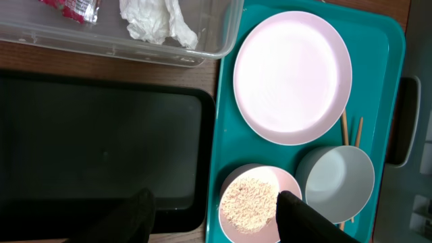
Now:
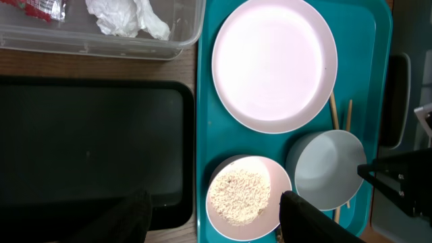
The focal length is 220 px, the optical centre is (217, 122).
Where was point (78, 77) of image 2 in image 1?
[103, 78]
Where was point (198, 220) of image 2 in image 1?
[208, 225]
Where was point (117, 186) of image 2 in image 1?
[131, 187]
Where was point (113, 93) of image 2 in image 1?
[135, 96]
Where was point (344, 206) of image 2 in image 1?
[349, 221]
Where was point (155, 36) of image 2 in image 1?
[183, 44]
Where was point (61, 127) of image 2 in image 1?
[82, 125]
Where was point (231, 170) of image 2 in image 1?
[243, 178]
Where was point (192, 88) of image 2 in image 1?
[212, 96]
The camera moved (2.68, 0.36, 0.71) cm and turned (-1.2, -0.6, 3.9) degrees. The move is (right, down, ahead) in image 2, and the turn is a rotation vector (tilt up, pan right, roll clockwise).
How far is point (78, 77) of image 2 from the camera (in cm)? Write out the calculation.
In image 1: (103, 78)
Lens distortion: small
Corrected for the turn = (103, 78) rotated by (1.2, 0.6, -3.9) degrees = (103, 81)
Disparity in x = 103 - 78 = 25 px
Pixels from centre = 103 - 217 = -114 px
Depth = (focal length * move right - pixels from centre * move ahead) / disparity = (220 * 2.68 - (-114) * 0.71) / 25 = (589.6 - (-80.94)) / 25 = 670.54 / 25 = 26.8 cm
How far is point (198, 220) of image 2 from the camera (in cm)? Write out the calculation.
In image 1: (208, 225)
Lens distortion: small
Corrected for the turn = (208, 225) rotated by (1.2, 0.6, -3.9) degrees = (217, 220)
Disparity in x = 217 - 198 = 19 px
Pixels from centre = 217 - 217 = 0 px
Depth = (focal length * move right - pixels from centre * move ahead) / disparity = (220 * 2.68 - 0 * 0.71) / 19 = (589.6 - 0) / 19 = 589.6 / 19 = 31.0 cm
